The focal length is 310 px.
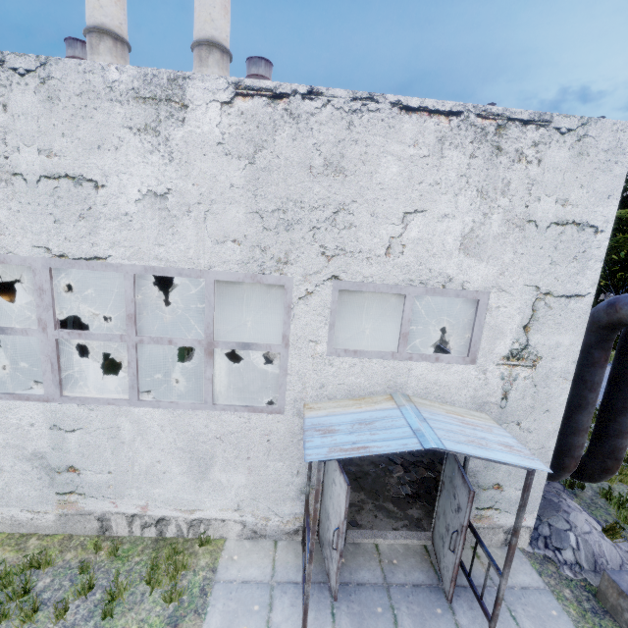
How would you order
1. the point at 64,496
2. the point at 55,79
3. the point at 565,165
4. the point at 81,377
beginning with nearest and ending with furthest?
the point at 55,79, the point at 565,165, the point at 64,496, the point at 81,377

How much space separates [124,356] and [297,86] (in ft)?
36.3

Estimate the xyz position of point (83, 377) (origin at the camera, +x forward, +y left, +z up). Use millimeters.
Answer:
(10594, 7763, -2135)

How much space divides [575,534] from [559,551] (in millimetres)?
546

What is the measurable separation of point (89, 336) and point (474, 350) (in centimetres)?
662

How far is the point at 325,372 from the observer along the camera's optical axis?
552 centimetres

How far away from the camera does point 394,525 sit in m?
6.65

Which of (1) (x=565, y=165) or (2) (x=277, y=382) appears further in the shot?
(2) (x=277, y=382)

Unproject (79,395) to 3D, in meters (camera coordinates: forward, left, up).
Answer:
(5.54, 4.13, -1.45)

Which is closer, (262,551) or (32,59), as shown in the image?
(32,59)

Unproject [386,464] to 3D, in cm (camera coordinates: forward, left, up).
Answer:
(855, -196, -410)

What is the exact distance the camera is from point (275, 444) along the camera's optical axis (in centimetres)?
577

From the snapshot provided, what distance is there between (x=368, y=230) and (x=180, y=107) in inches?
131

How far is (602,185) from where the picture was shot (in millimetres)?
5066

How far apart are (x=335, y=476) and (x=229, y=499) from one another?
2.24 m

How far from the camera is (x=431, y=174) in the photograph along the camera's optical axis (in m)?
4.92

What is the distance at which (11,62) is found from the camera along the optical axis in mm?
4383

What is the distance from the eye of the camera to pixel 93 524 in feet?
19.6

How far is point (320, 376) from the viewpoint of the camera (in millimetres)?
5535

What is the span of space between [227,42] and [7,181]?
23.5 meters

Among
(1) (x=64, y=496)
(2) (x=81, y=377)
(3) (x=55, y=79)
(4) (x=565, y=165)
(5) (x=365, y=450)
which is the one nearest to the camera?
(5) (x=365, y=450)

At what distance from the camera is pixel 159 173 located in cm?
475
